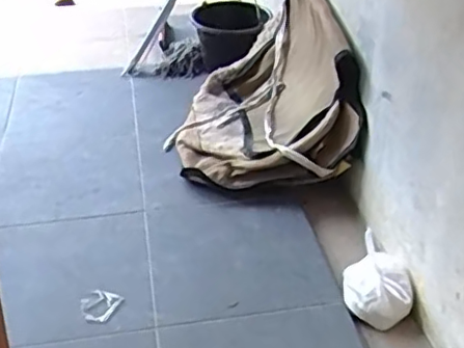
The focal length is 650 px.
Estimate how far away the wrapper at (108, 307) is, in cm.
135.5
